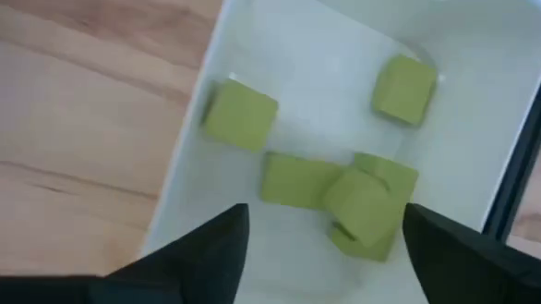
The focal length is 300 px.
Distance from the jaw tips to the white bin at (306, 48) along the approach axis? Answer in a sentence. The fingertips would draw even with the white bin after a forward move of 4.1 in.
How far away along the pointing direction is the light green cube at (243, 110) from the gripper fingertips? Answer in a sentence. The approach depth from the fingertips to the light green cube at (243, 110) is about 2.6 in.
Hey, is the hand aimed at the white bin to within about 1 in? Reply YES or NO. NO.
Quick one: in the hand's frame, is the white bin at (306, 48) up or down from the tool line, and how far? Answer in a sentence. The up/down offset of the white bin at (306, 48) from the tool axis, in the gripper's frame, is 2.3 in up.
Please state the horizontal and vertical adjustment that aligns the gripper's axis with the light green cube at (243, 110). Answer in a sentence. The gripper is lined up with the light green cube at (243, 110) once it moves 1.6 in left and 1.1 in up.
